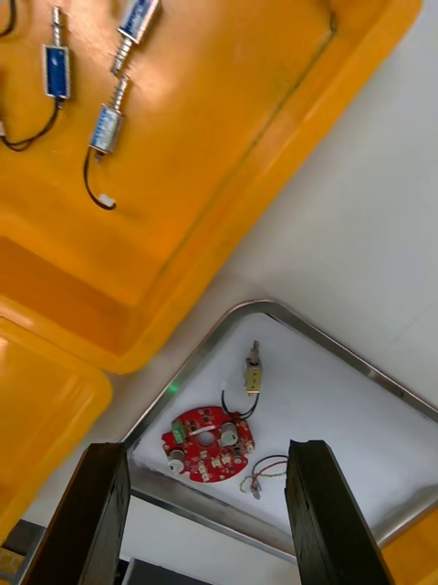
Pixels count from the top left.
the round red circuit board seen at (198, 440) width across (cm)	7.7
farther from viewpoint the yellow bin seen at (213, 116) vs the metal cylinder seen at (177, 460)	metal cylinder
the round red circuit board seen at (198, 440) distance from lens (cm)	36.9
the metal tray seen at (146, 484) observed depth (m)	0.375
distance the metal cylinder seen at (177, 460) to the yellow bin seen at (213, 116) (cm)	31.2
